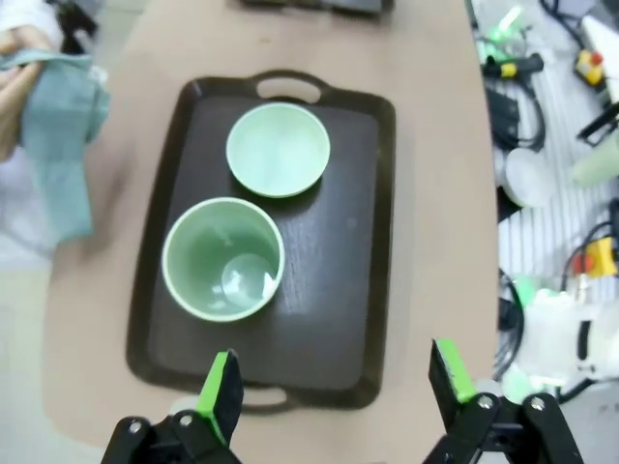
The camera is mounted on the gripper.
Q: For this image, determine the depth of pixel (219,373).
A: 11.4 centimeters.
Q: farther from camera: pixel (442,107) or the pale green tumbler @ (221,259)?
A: Pixel (442,107).
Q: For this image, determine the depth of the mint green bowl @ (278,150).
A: 41.3 centimeters.
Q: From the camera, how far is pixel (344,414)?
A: 37.2 centimeters.
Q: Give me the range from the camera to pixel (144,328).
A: 37.0 centimeters.
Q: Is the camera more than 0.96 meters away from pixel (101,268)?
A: No.
